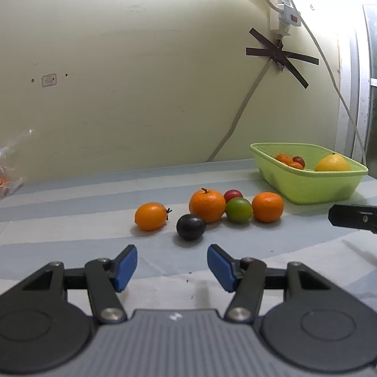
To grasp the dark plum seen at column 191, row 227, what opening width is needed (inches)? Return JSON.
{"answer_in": 1.1}

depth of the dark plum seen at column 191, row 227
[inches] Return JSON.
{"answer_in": 8.3}

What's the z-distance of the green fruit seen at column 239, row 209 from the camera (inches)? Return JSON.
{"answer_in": 9.1}

